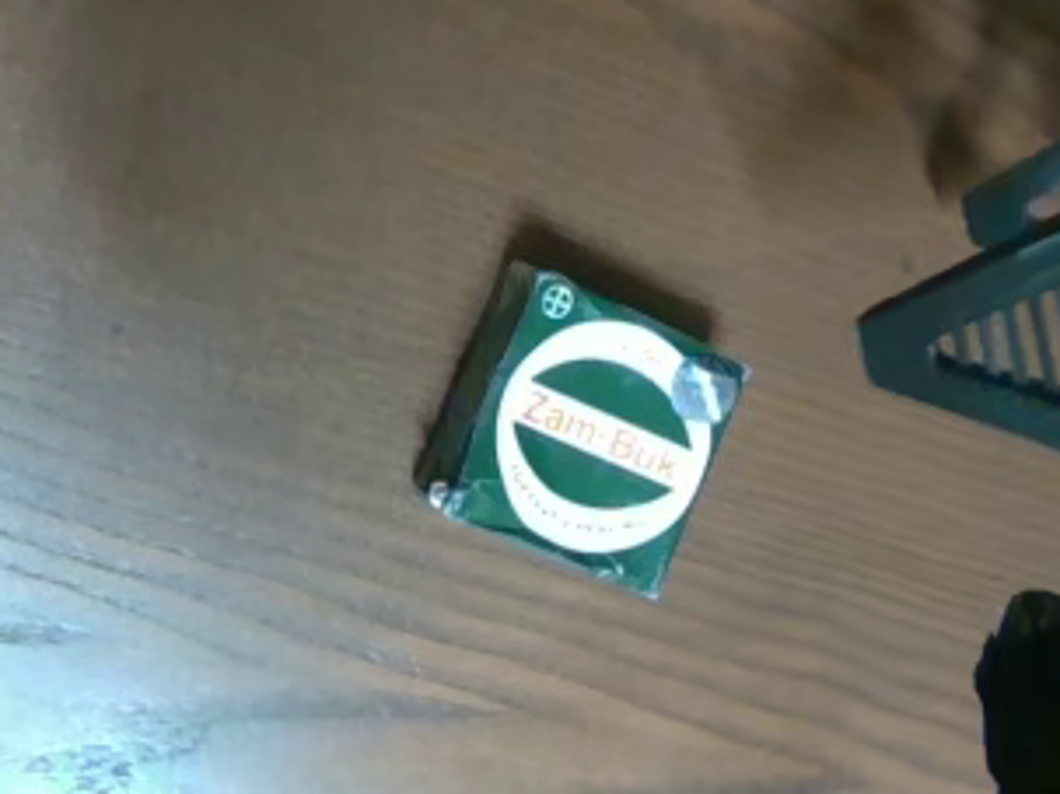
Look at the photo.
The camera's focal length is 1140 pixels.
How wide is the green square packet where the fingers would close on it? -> about 6.5 centimetres
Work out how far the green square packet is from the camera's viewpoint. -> about 27.0 centimetres
